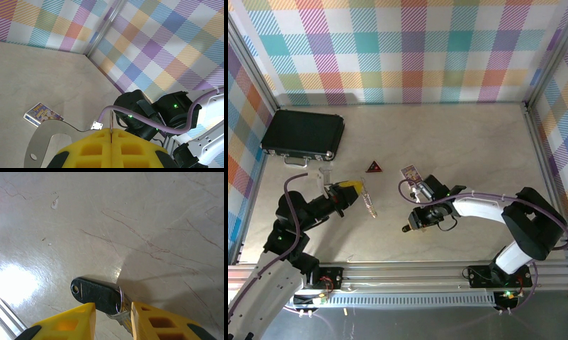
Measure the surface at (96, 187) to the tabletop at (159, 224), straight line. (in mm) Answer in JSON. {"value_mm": 47}
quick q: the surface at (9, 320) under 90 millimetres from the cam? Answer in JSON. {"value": false}
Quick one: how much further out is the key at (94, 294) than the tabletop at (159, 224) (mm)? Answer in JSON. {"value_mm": 30}
